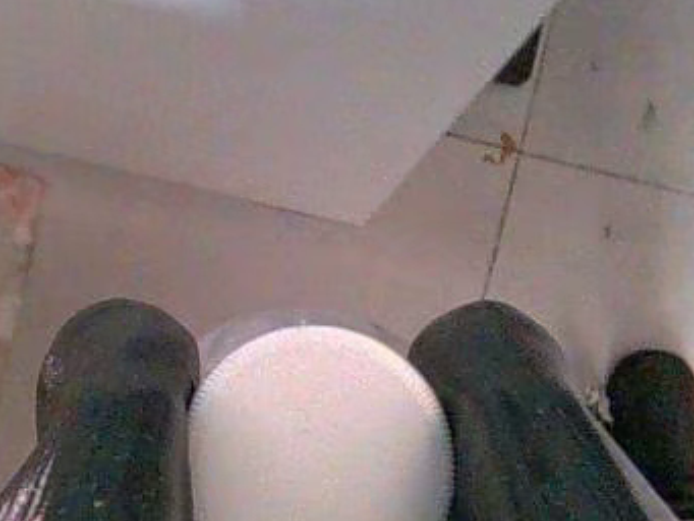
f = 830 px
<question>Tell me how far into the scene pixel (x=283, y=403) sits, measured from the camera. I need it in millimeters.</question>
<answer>about 84 millimeters</answer>
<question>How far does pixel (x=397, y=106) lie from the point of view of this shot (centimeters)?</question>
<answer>about 33.7 centimeters</answer>
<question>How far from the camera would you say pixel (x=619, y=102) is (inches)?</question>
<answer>about 27.7 inches</answer>
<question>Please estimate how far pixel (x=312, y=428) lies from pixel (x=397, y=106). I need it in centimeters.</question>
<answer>about 26.6 centimeters</answer>
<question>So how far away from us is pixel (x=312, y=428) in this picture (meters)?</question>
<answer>about 0.084 meters</answer>
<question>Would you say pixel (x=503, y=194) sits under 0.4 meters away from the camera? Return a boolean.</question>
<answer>false</answer>
